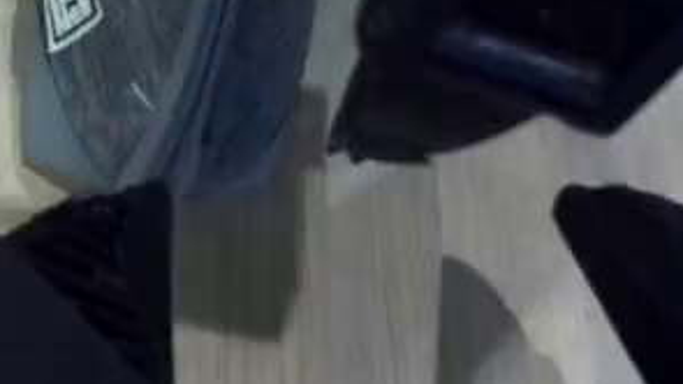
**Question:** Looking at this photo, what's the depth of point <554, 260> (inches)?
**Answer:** 11.3 in

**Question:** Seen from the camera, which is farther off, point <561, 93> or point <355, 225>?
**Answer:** point <355, 225>

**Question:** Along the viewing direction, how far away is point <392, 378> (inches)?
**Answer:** 9.9 in

